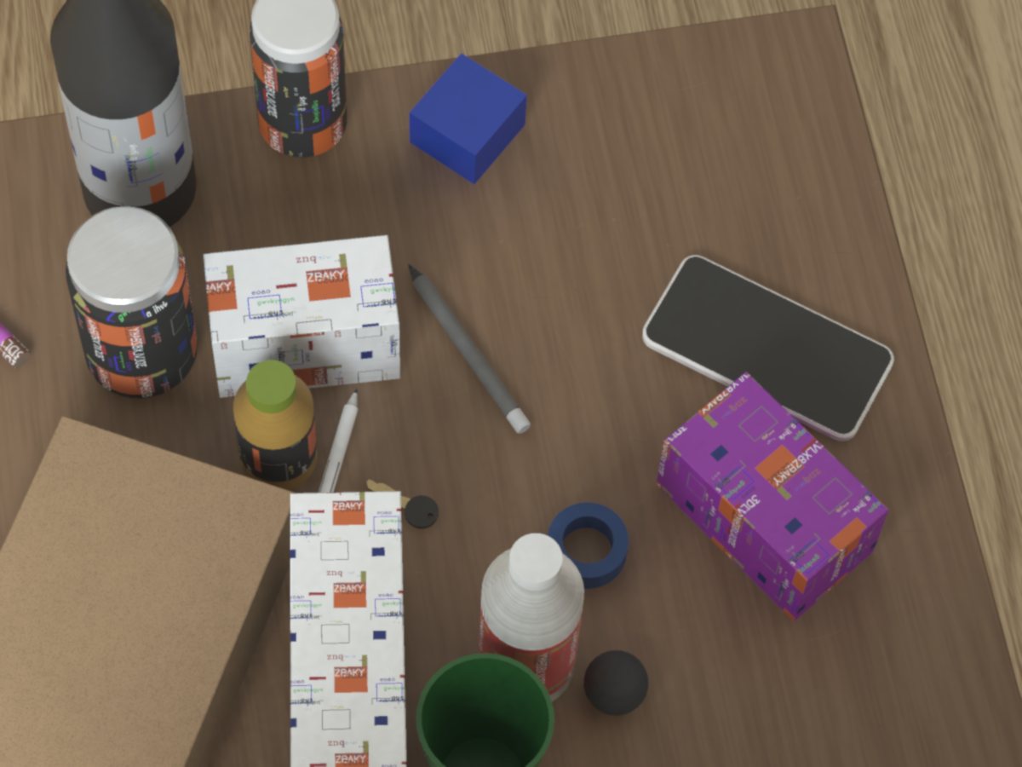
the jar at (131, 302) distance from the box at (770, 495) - 0.41 m
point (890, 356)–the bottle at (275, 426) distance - 0.41 m
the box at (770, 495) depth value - 1.79 m
